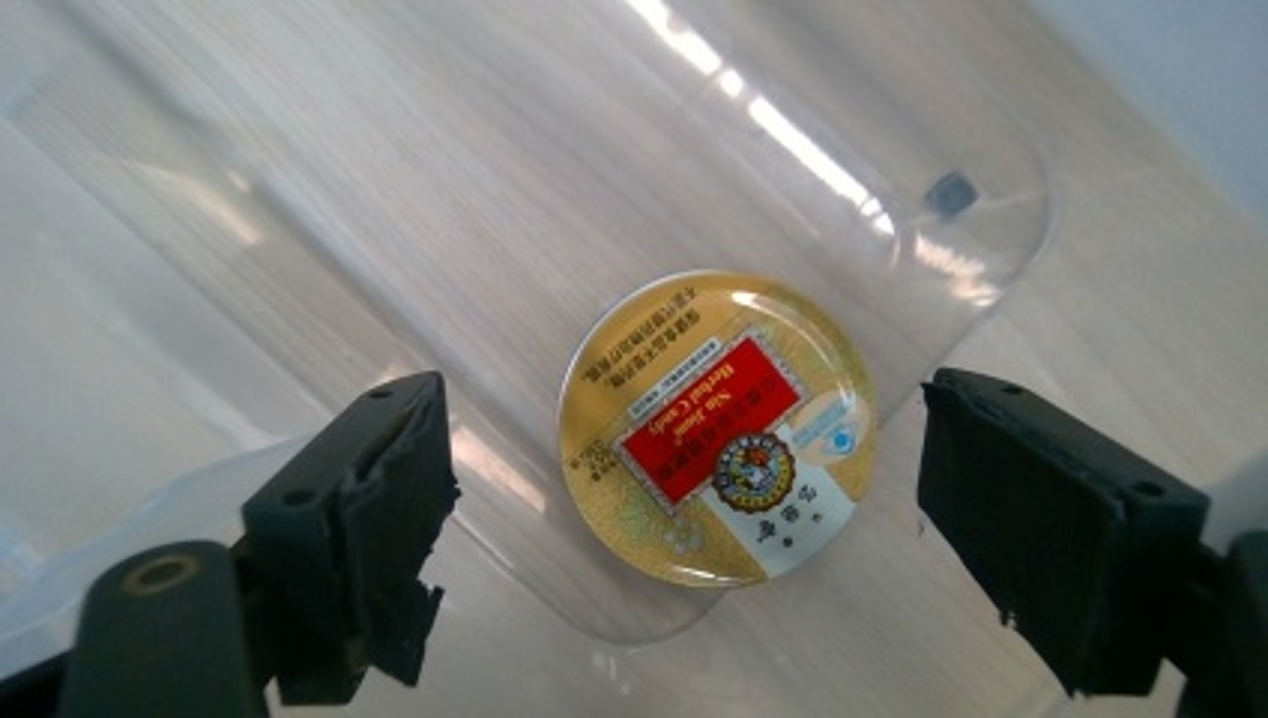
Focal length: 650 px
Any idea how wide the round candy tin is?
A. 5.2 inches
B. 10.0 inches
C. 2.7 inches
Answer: C. 2.7 inches
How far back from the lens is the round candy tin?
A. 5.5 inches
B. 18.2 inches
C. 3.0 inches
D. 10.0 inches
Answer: A. 5.5 inches
